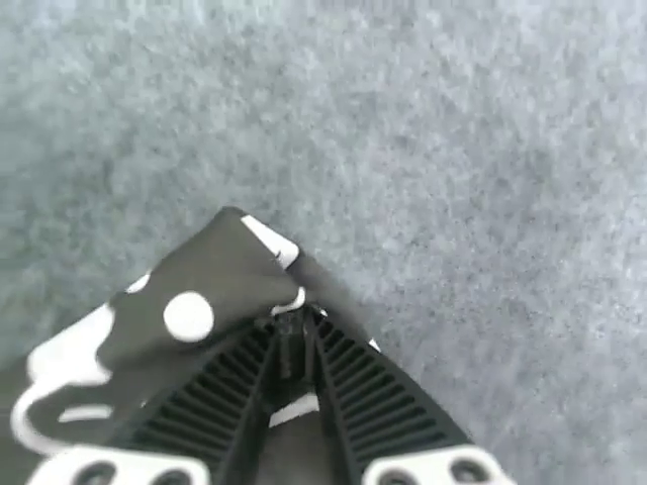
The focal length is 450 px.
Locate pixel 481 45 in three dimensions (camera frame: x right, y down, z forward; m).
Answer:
(0.042, -0.056, 0.131)

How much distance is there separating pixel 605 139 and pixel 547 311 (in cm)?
5.6

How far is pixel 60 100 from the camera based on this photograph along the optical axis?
0.113 m

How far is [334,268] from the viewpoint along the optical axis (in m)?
0.131

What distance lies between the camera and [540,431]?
15.0 centimetres

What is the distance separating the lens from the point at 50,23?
0.363 ft

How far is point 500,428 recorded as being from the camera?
0.147 metres

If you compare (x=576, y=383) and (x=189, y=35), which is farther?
(x=576, y=383)

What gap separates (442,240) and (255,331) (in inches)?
2.39

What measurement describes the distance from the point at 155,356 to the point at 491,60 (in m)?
0.119

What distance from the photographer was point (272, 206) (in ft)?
0.412

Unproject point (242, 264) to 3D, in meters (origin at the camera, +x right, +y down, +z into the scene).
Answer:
(-0.021, 0.005, 0.105)

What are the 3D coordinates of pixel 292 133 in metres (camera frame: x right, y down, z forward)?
(-0.011, -0.030, 0.124)

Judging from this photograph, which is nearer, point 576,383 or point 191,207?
point 191,207

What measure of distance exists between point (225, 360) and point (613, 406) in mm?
131

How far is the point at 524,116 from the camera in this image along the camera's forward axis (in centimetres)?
13.5

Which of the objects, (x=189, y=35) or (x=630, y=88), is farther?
(x=630, y=88)

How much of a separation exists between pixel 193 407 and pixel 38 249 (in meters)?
0.063

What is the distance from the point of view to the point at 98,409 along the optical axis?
0.098 metres

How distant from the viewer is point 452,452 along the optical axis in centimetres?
7.7

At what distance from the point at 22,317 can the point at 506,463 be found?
15.0 centimetres
